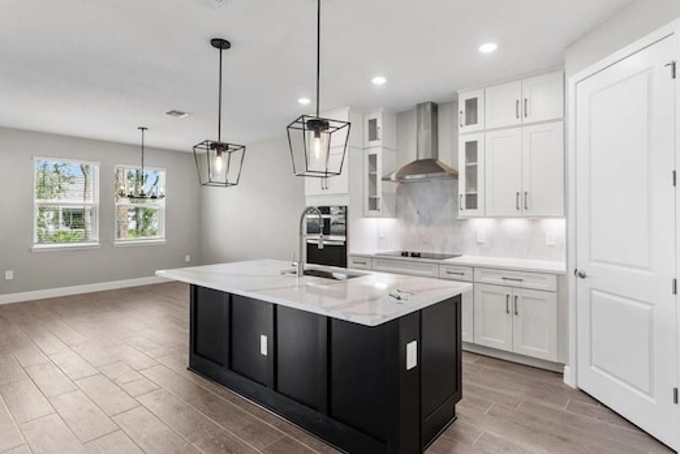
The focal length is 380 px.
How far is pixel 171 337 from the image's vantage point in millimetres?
4401

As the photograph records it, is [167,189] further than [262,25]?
Yes

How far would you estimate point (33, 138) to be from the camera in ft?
21.0

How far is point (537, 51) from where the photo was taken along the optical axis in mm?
2992

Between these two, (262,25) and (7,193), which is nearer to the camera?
(262,25)

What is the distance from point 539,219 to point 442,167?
3.69 feet

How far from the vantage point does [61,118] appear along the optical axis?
18.2 feet

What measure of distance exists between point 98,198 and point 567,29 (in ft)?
24.4

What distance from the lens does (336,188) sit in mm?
4814

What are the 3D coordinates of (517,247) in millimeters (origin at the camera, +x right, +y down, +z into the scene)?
(1887, 214, 3881)

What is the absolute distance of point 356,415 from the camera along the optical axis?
2123 millimetres

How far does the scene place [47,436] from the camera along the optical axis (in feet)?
8.10

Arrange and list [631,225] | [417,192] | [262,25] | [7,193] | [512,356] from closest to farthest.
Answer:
[631,225] → [262,25] → [512,356] → [417,192] → [7,193]

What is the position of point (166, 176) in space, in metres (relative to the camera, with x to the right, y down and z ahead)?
(-3.46, -1.01, 7.94)

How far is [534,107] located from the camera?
3.42 meters

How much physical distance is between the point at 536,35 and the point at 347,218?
8.93 ft

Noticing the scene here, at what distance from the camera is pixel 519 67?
3309 millimetres

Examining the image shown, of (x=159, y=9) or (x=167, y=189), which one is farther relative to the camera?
(x=167, y=189)

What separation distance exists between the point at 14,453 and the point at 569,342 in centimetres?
371

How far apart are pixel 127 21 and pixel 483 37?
2574 mm

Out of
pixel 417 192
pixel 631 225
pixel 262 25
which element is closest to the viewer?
pixel 631 225

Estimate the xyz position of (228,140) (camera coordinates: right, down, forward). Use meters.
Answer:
(-1.96, -1.54, 6.94)

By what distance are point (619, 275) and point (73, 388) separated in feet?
13.4
